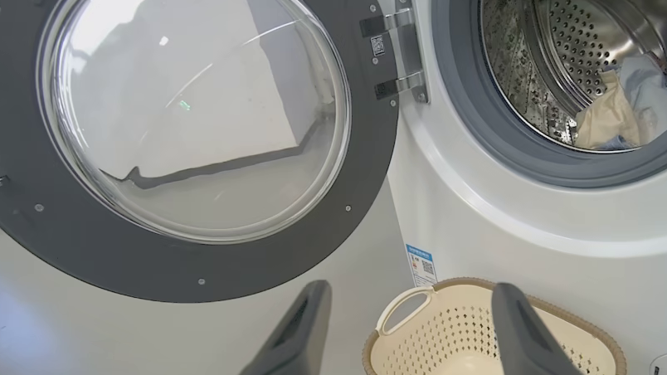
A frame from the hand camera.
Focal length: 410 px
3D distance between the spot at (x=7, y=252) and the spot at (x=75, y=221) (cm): 145.4
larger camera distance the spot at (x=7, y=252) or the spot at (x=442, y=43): spot at (x=7, y=252)
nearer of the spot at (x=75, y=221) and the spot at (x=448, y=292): spot at (x=75, y=221)
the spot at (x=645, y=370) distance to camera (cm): 39.4
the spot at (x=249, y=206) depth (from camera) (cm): 47.2
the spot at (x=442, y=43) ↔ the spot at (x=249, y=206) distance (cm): 28.6
